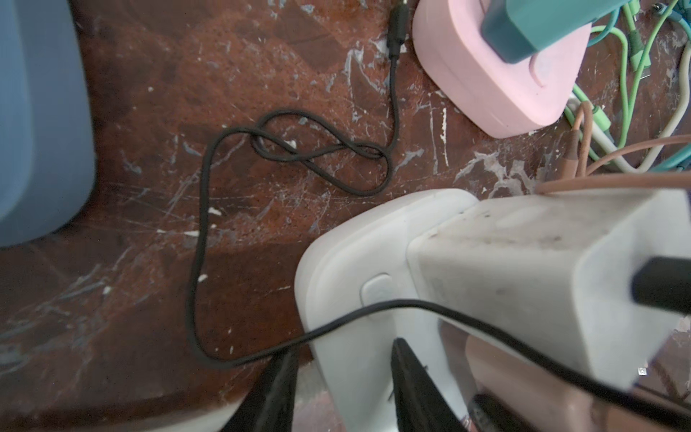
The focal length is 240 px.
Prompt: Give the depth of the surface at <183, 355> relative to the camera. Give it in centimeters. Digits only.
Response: 9.8

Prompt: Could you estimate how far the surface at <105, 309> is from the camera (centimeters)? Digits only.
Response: 8.9

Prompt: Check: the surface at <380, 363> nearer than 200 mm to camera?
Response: Yes

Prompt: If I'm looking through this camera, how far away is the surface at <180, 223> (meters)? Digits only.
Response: 0.097

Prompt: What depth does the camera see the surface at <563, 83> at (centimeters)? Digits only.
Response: 13.7

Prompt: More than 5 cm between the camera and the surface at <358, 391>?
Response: Yes

